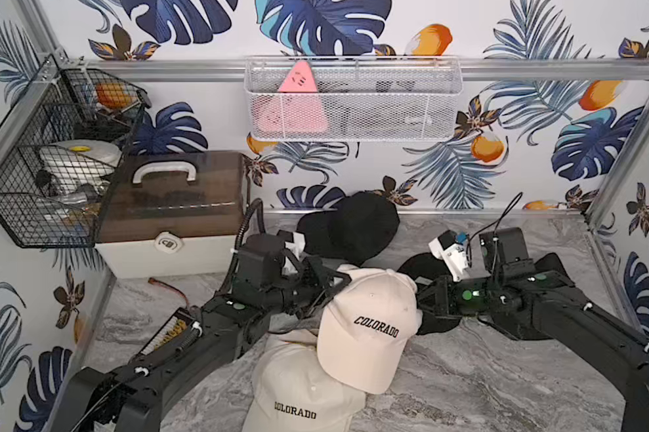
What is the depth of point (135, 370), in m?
0.50
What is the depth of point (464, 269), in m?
0.82
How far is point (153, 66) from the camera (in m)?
0.97
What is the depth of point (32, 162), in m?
0.82
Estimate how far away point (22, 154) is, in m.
0.80
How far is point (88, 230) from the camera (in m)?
0.77
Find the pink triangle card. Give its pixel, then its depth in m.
(296, 108), 0.905 m
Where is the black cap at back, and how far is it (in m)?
(352, 230), 1.126 m
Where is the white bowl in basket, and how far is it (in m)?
(86, 168), 0.818 m
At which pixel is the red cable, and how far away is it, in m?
(151, 280), 1.105 m
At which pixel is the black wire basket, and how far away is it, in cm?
(50, 180), 85.4 cm
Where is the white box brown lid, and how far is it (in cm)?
(162, 207), 112.6 cm
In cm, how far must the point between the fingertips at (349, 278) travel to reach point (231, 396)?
32.8
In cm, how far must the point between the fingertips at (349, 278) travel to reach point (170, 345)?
37.1
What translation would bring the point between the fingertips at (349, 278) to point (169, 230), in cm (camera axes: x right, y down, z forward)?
-35.6, -9.4, 12.6
